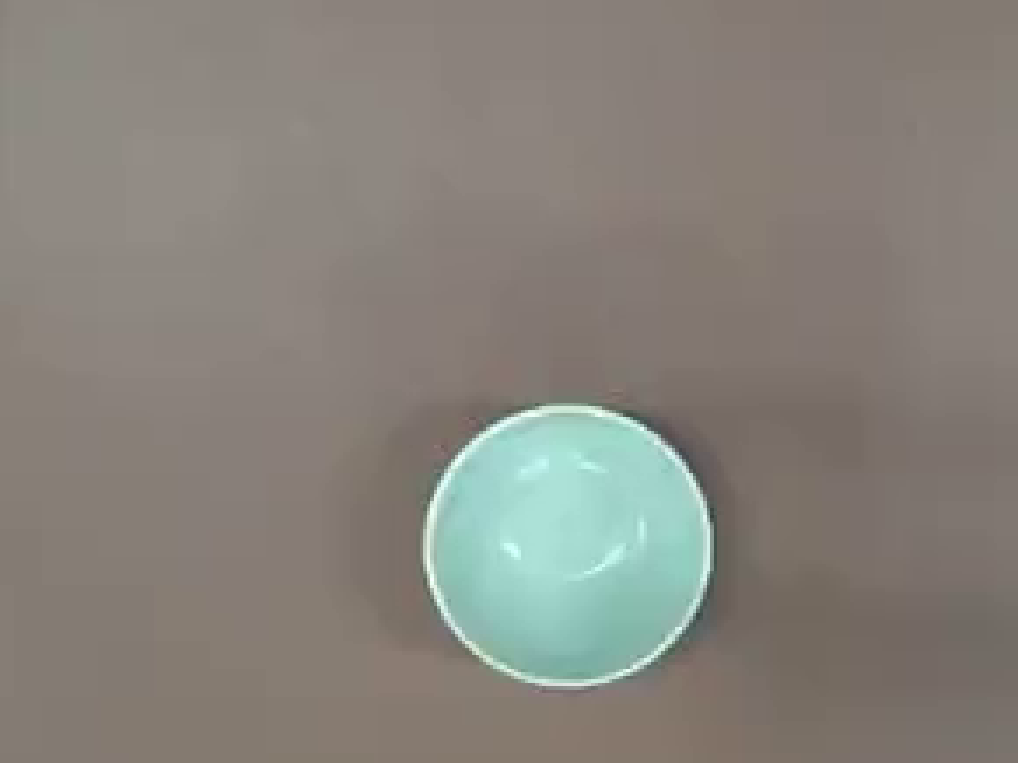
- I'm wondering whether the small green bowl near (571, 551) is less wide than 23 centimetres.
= yes
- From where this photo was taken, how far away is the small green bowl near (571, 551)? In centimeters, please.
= 60.6
